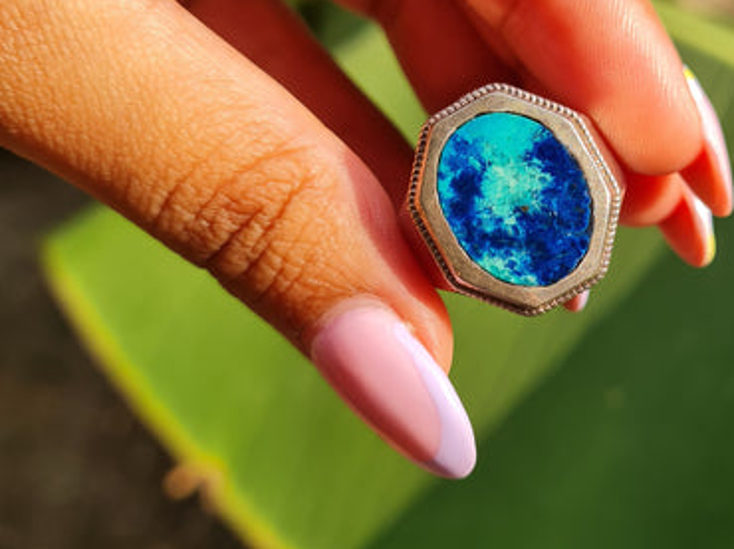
Query: is the silver bezel setting at (580, 153) thinner than 0.05 m across
Yes or no?
Result: yes
Query: How much jaw opening does the ring at (514, 199) require, in metres?
Result: 0.021
Query: Width across the blue gemstone at (514, 199), please. (in metres)
Result: 0.015
